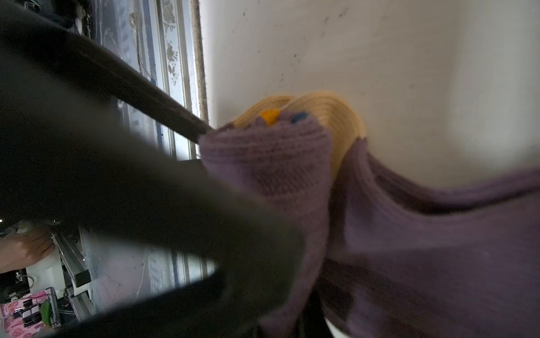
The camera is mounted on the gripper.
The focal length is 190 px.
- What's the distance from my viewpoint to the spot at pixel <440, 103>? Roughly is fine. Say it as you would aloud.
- sixty-three millimetres
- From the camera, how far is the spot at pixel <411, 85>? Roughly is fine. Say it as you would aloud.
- sixty-seven millimetres
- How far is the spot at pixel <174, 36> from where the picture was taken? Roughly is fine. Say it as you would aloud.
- one hundred forty-four millimetres
